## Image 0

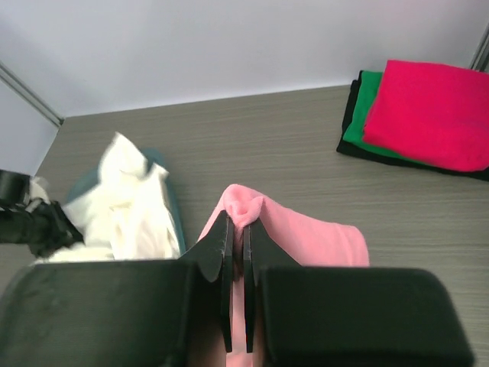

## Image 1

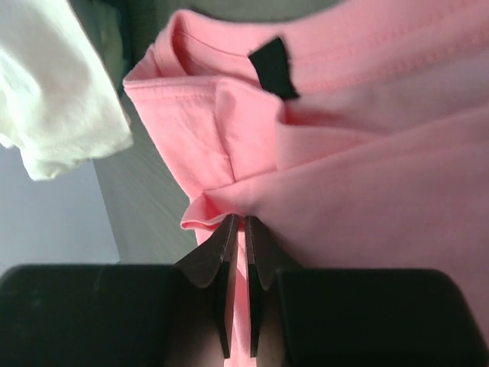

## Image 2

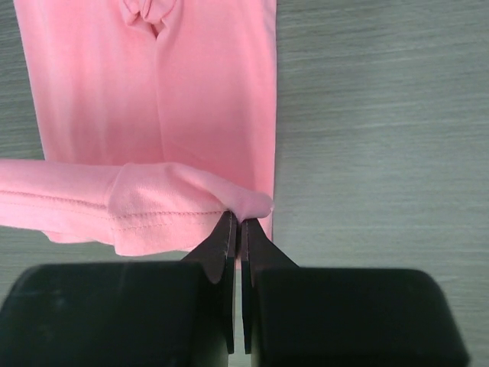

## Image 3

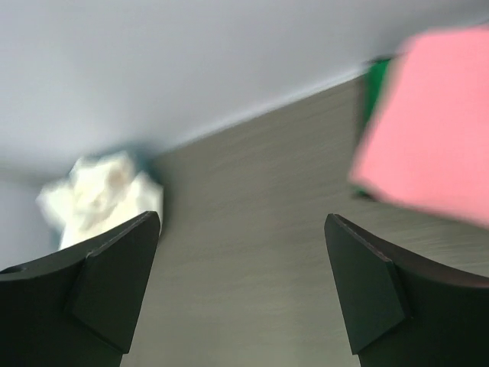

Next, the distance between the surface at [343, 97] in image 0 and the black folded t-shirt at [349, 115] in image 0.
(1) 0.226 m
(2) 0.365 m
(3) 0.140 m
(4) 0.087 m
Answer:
(4)
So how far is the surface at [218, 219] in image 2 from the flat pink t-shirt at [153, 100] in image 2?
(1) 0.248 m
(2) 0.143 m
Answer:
(2)
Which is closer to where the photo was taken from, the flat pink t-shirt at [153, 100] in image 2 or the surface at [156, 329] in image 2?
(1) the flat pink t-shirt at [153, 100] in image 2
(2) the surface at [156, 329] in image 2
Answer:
(2)
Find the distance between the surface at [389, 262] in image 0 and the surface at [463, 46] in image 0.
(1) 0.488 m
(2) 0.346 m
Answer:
(1)
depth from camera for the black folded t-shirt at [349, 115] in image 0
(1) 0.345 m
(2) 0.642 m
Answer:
(2)
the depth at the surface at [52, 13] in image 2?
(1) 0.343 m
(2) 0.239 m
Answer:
(2)
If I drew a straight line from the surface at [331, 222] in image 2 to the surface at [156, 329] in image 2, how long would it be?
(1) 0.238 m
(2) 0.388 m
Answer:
(1)
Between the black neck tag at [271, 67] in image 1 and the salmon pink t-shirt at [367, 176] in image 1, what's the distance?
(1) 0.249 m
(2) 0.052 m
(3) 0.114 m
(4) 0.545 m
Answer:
(2)
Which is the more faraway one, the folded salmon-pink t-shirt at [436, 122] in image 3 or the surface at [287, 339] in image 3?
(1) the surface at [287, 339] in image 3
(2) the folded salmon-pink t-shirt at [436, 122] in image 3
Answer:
(1)
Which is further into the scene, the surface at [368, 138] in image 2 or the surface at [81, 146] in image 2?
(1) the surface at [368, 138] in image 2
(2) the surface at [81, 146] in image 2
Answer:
(2)
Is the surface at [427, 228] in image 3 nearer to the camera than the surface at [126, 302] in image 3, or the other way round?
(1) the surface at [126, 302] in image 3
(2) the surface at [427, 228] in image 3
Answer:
(1)
